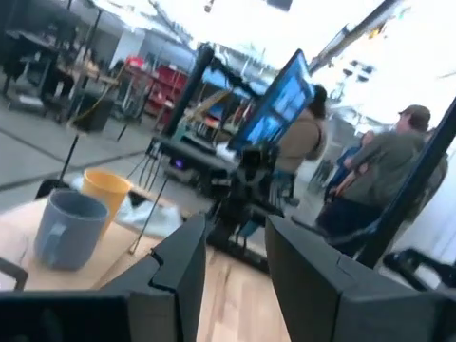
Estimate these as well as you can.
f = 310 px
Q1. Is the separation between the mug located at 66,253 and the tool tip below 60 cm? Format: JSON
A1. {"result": true}

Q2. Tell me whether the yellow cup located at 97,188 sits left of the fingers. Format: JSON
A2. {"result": true}

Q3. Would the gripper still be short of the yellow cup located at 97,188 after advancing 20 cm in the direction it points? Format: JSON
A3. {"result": true}

